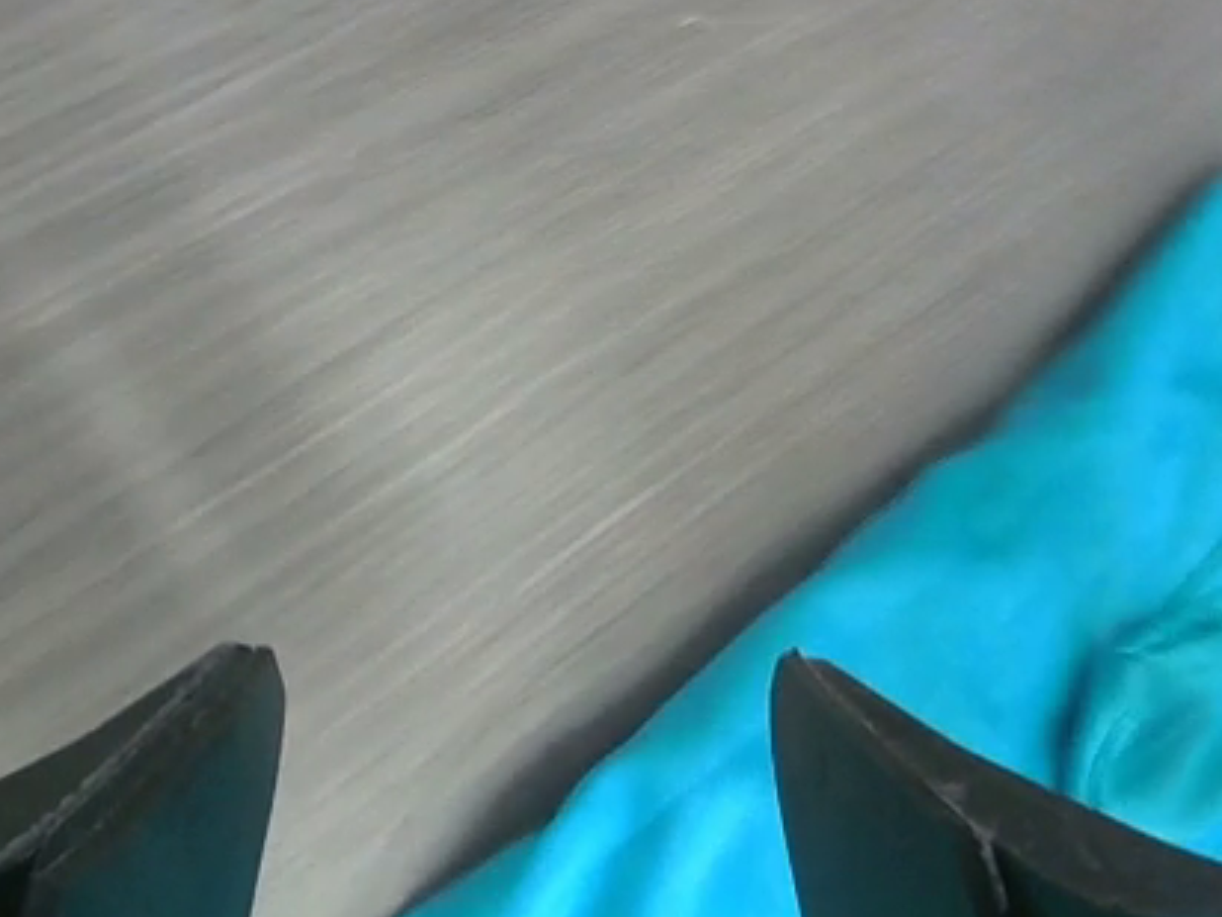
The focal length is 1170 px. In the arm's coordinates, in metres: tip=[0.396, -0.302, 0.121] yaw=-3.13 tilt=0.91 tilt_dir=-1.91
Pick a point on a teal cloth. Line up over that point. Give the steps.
Teal cloth: at (1128, 597)
Where the gripper would land: (327, 592)
Error right in the image ≈ 0.214 m
Error up in the image ≈ -0.009 m
Image right, in the arm's axes = (cos(yaw), sin(yaw)) = (cos(-3.13), sin(-3.13)) = (-1.000, -0.012)
Image up, in the arm's axes = (-sin(yaw), cos(yaw)) = (0.012, -1.000)
Move = error right · image right + error up · image up = 0.214 · (-1.000, -0.012) + (-0.009) · (0.012, -1.000) = (-0.214, 0.006) m
Goal = tip + move = (0.396, -0.302) + (-0.214, 0.006) = (0.182, -0.296) m
Length of the move = √((-0.214)² + 0.006²) = 0.214 m
Already lined up (within 0.02 m)? 0.214 ≥ 0.02, so no
